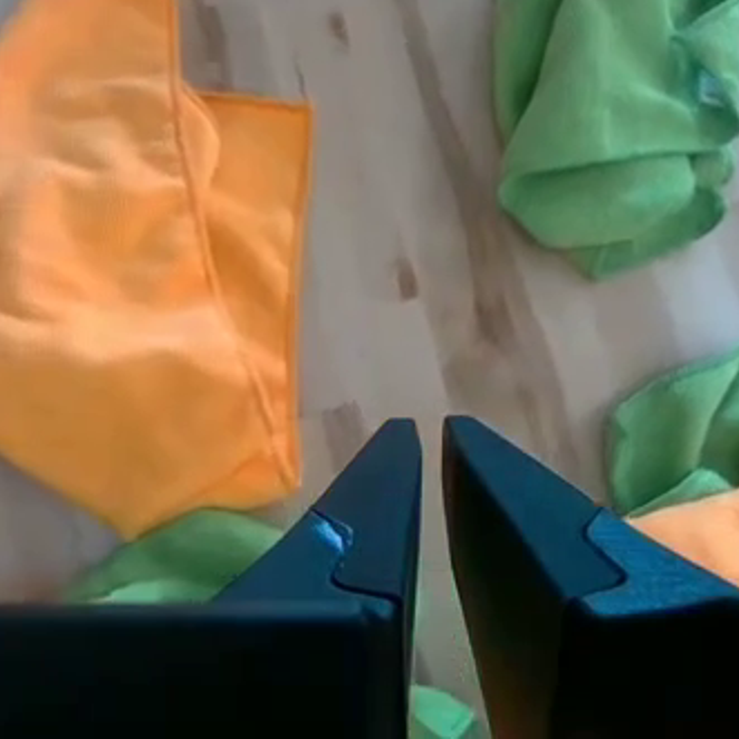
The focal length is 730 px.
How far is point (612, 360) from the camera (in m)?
0.375
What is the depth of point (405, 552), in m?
0.066
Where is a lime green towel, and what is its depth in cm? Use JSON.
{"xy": [184, 561], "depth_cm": 30.1}
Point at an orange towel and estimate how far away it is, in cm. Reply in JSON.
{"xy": [74, 304], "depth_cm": 30.5}
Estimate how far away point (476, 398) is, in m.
0.355
